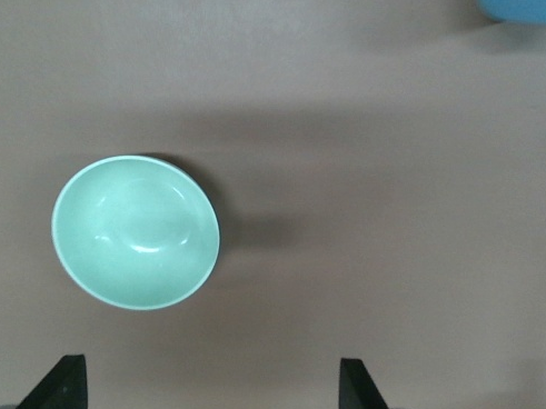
**Which is further into the scene, point (x=494, y=283) or point (x=300, y=78)? Answer in a sentence.**
Of the pair point (x=494, y=283) and point (x=300, y=78), the one farther out is point (x=494, y=283).

**Can you measure point (x=72, y=78) to point (x=494, y=283)? (Unit: m) Tell me briefly.**
Straight-line distance, point (x=72, y=78) to point (x=494, y=283): 0.434 meters.

**nearer the camera? point (x=72, y=78) or point (x=81, y=308)
Answer in a sentence.**
Out of point (x=72, y=78) and point (x=81, y=308), closest to the camera is point (x=72, y=78).

**In three-dimensional space, how far apart are point (x=387, y=189) and point (x=389, y=145)? (Unit: m) Answer in a sentence.**
Taking depth into account, point (x=387, y=189) and point (x=389, y=145) are 0.041 meters apart.

